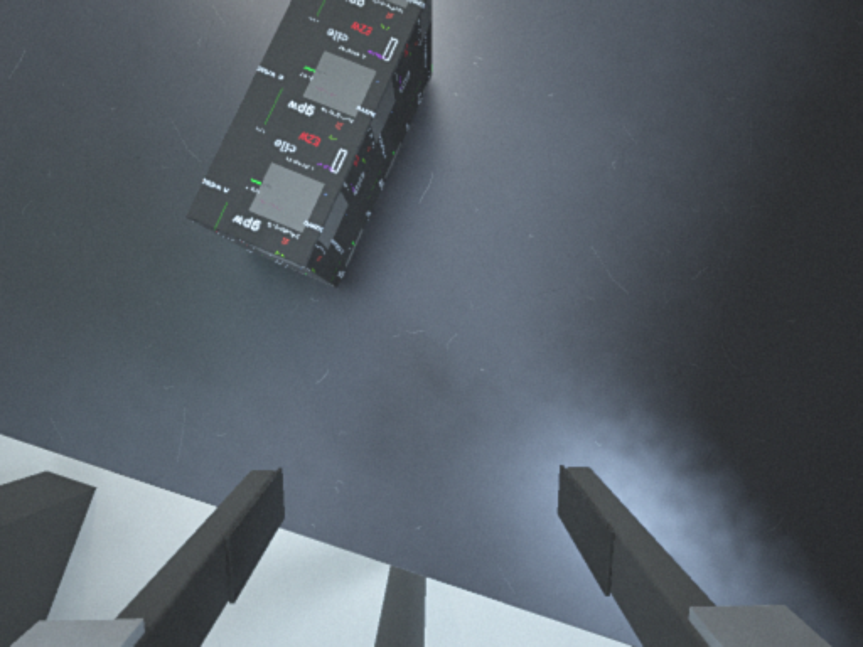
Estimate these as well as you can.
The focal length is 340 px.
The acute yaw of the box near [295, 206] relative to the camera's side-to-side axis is 67 degrees.
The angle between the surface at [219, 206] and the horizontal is 0 degrees.
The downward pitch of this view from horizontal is 86 degrees.
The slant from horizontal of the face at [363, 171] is 90 degrees.
